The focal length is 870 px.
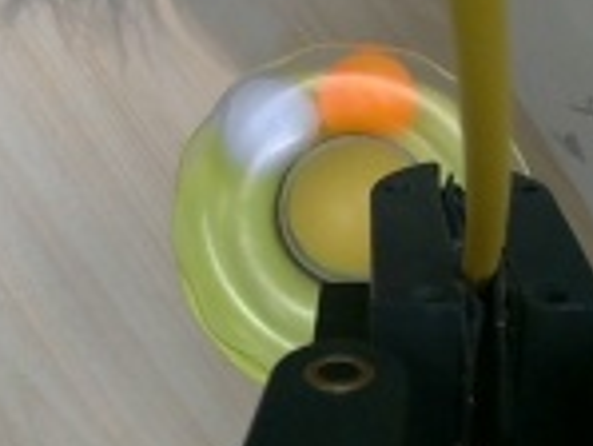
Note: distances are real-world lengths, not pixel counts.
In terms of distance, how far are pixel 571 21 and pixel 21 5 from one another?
19.7 cm

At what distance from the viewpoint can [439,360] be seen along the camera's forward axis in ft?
0.268

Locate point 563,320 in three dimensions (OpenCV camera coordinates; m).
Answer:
(0.024, 0.009, 0.077)

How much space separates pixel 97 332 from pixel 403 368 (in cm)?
26.2

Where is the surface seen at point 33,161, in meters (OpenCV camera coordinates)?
(-0.094, -0.023, 0.322)

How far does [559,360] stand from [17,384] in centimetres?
27.6

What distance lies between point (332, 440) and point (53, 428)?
10.89 inches

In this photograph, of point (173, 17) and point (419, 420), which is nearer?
point (419, 420)

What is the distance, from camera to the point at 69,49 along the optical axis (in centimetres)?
32.2

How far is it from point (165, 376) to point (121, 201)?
66 mm

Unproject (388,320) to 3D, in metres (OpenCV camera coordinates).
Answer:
(0.009, 0.009, 0.082)

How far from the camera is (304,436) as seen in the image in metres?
0.067

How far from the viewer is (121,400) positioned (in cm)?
32.2

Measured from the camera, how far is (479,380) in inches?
3.48

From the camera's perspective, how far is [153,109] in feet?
1.060

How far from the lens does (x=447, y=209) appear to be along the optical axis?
0.109 metres

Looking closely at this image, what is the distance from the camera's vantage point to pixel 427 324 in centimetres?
8.1

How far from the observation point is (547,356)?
7.8cm

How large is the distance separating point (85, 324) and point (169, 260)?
0.037 meters
